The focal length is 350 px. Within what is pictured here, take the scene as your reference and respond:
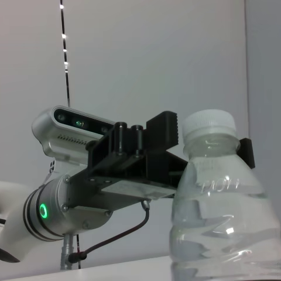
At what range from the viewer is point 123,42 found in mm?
740

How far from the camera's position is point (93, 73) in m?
0.728

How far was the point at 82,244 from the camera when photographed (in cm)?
74.2

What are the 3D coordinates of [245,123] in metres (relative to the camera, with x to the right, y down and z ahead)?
(0.240, -0.040, 0.815)

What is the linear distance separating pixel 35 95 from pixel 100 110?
130 mm

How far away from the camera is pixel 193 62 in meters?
0.781

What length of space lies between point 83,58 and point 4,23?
6.17 inches

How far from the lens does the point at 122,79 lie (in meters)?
0.743

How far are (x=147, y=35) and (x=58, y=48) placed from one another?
0.187m

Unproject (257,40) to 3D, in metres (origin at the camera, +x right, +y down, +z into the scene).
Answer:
(0.247, -0.210, 0.751)

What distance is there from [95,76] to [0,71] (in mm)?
179

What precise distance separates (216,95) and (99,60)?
0.273 meters

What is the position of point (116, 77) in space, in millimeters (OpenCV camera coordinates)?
(-51, -131, 740)

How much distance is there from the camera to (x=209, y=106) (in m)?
0.793

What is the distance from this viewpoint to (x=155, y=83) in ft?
2.498

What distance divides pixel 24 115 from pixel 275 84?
496 mm

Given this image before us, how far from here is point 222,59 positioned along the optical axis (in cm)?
79.7

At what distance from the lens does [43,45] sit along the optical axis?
702 millimetres
